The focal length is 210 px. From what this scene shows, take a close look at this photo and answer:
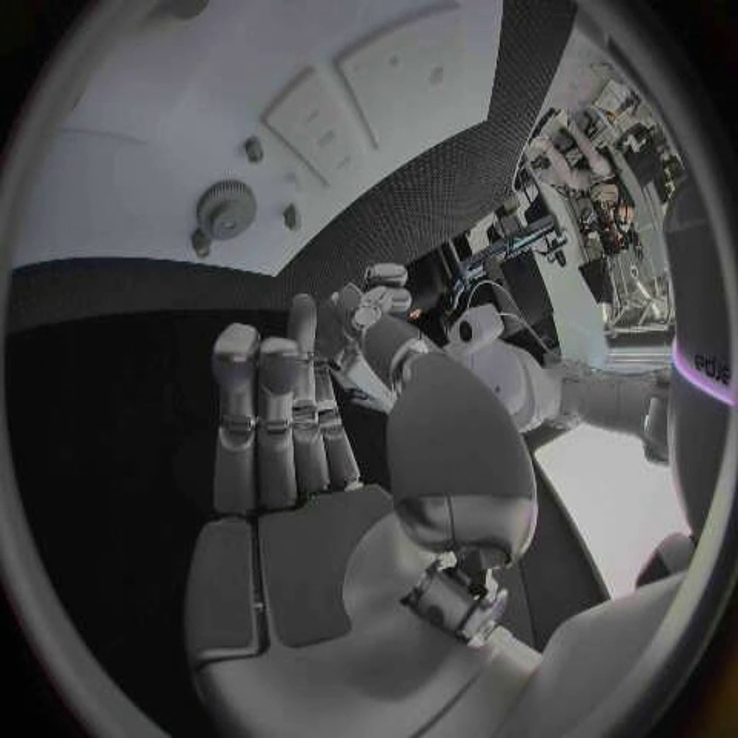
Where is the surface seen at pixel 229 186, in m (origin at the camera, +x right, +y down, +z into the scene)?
(-0.125, -0.136, 0.143)

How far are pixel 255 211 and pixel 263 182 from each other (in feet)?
0.12

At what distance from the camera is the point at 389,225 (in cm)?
37.0

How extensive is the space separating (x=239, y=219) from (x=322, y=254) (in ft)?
0.66

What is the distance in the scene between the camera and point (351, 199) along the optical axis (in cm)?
25.5

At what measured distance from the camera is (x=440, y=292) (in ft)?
4.18

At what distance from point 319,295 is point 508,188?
0.54 metres

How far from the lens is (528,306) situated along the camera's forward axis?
841 mm

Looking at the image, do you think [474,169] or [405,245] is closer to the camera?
[474,169]

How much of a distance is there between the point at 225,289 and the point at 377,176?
0.27 metres

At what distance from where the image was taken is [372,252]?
0.45 metres

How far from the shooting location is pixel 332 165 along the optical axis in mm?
183

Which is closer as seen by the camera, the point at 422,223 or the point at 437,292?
the point at 422,223

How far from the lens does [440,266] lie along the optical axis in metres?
1.25

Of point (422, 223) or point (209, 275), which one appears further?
point (422, 223)

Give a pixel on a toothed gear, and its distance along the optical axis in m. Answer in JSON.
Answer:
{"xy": [226, 208], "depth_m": 0.153}

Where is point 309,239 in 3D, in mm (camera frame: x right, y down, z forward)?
(-82, -161, 295)

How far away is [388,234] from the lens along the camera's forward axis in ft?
1.32
